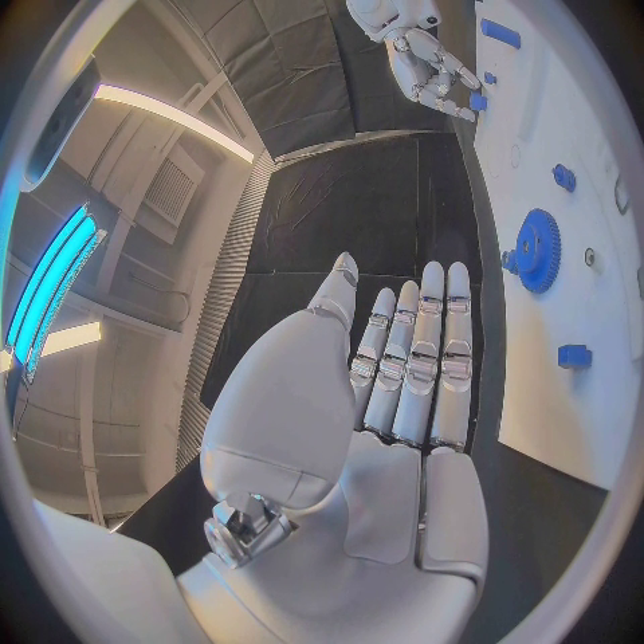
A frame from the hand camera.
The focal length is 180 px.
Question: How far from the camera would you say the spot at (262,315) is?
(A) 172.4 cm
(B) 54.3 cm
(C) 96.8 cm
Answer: C

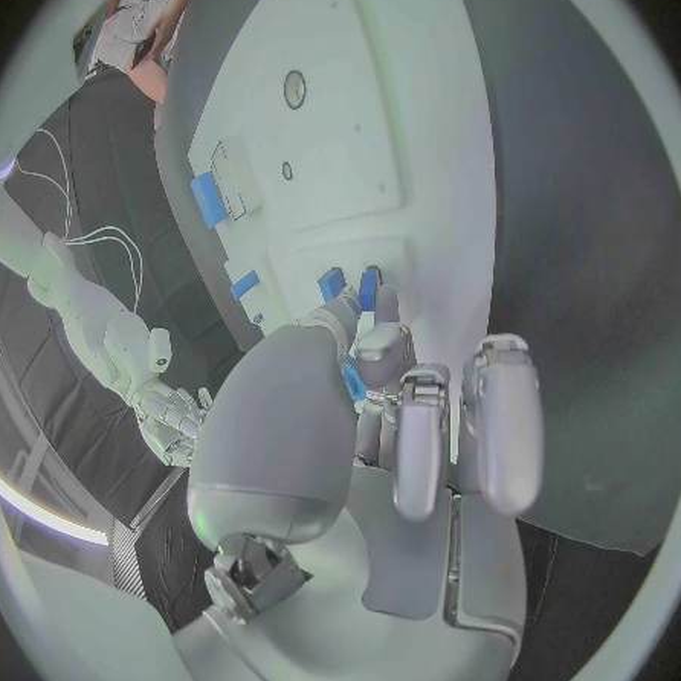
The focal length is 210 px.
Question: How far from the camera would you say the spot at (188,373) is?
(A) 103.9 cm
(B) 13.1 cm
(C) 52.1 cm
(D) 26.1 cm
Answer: A

